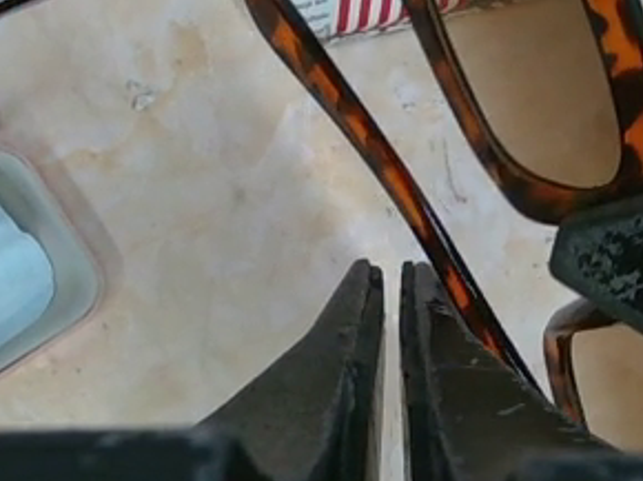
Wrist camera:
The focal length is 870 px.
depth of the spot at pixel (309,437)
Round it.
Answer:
Approx. 3 inches
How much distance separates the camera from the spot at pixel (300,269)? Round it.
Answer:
Approx. 13 inches
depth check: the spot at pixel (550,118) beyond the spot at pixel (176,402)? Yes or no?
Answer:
No
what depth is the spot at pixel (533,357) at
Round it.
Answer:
Approx. 13 inches
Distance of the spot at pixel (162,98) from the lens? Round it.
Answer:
Approx. 13 inches
